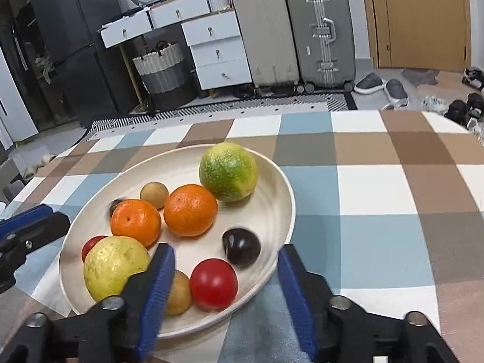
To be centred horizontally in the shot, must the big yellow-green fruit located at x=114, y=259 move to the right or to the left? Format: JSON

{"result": "right"}

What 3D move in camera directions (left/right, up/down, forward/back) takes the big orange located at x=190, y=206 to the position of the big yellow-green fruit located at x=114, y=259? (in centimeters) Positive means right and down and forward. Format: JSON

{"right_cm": -4.3, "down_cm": 3.1, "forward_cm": -4.8}

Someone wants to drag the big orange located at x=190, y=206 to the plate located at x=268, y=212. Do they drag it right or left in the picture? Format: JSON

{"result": "right"}

